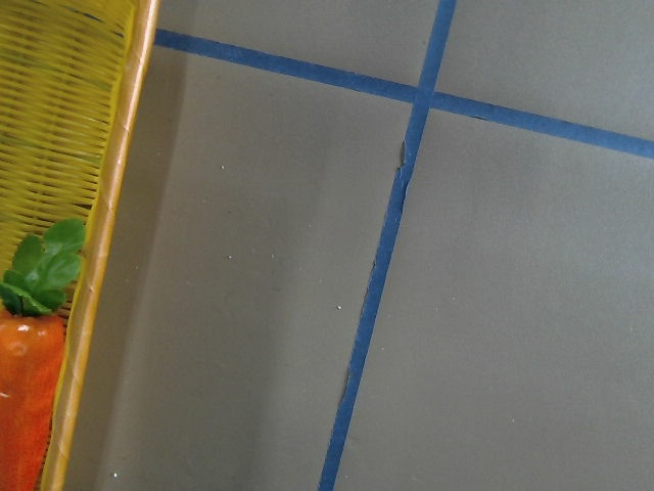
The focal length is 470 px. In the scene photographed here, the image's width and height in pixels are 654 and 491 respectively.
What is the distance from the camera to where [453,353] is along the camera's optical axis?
30.8 cm

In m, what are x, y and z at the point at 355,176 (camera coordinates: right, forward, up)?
(0.017, 0.298, 0.043)

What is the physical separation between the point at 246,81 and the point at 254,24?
1.36 inches

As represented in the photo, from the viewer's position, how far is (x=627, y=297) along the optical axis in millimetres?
301

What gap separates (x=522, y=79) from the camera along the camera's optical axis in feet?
0.947

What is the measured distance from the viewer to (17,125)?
292 millimetres

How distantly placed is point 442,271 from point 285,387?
0.128m

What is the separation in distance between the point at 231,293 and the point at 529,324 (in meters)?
0.194

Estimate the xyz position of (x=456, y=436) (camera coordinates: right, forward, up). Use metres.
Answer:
(0.085, 0.314, -0.128)

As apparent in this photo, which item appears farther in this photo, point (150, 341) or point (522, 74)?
point (150, 341)

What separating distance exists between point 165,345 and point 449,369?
0.615 ft

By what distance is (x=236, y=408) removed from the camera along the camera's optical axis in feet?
1.036

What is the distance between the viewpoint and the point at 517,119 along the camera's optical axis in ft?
0.956

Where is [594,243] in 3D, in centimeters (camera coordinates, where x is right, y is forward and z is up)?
(16.8, 29.8, 0.0)

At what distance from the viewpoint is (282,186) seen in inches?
11.78

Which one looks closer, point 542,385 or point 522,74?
point 522,74

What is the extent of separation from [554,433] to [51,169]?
14.41 inches

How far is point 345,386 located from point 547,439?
138 mm

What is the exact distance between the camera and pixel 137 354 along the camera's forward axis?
31.3 centimetres

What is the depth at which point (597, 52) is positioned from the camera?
0.286 m
